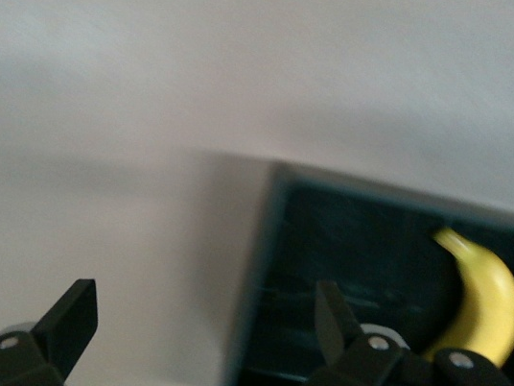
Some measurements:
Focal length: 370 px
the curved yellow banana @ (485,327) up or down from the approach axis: down
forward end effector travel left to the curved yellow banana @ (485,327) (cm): 16
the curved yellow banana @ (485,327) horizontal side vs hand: right
